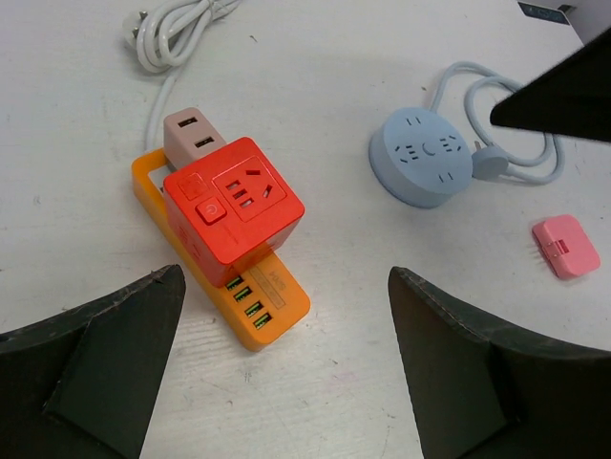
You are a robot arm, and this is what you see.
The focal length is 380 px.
> Select the object farther from the gripper's fingertips: the orange power strip or the red cube plug.
the orange power strip
> Someone wants to drag the orange power strip to the pink USB charger. Do they drag it right or left in the picture?
right
> Answer farther or closer: relative to the camera, which way must the red cube plug move to reach the pink USB charger?
farther
